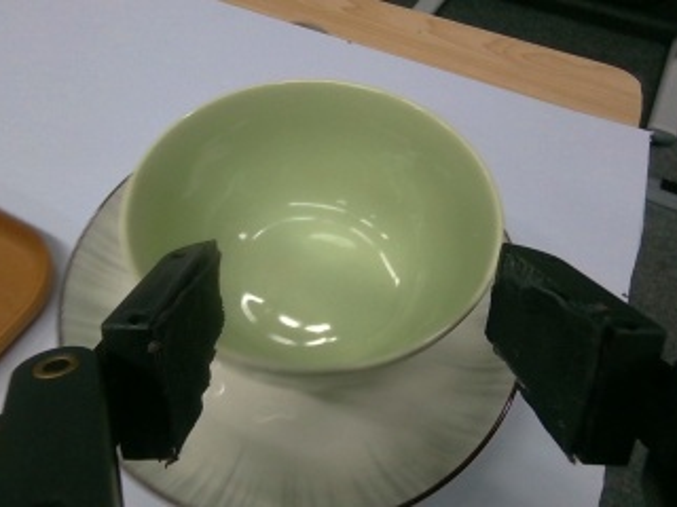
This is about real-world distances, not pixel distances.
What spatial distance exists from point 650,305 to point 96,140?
1025 millimetres

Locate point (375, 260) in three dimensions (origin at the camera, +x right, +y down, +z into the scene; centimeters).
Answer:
(1.6, 0.3, 21.0)

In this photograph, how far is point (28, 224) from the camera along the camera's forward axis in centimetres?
22.4

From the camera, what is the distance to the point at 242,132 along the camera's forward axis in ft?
0.609

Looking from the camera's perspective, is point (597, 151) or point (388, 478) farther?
point (597, 151)

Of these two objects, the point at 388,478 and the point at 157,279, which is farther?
the point at 388,478

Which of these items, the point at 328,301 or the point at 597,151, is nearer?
the point at 328,301

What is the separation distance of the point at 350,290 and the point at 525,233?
10.3cm

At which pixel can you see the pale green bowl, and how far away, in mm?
[312, 216], 214 mm

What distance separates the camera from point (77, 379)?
6.2 cm

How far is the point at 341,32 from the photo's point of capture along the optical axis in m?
0.370

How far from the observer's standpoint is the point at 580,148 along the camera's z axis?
0.279 metres

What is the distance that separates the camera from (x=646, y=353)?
0.225ft

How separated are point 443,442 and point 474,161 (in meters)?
0.100

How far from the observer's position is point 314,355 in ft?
0.609

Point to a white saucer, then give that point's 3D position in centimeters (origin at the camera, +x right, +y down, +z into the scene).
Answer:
[307, 444], at (-1.2, 7.1, 17.1)

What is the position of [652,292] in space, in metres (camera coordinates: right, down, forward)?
(0.624, 0.078, 0.951)

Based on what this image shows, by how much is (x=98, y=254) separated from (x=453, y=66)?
0.286 m

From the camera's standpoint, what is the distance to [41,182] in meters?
0.240
